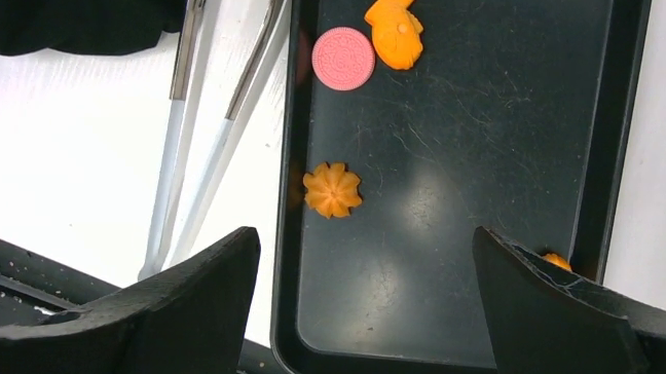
Pushing it away from the image centre, which direction does the black rectangular plastic tray at (479,137) go: right or left? Format: JSON

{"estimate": "right"}

Which of the pink embossed disc or the orange flower-shaped cookie at (331,183) sits with a smaller gap to the image's lower border? Format: JSON

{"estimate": "the orange flower-shaped cookie"}

